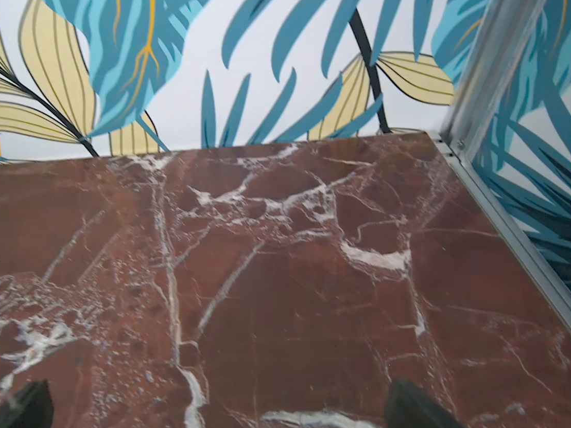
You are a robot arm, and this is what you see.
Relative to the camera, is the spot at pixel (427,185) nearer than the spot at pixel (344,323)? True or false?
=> False
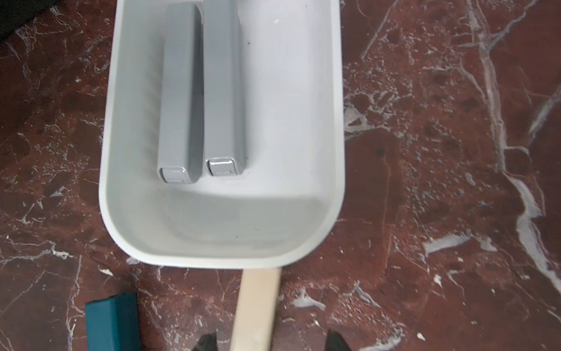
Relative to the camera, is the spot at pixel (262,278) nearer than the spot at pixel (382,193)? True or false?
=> True
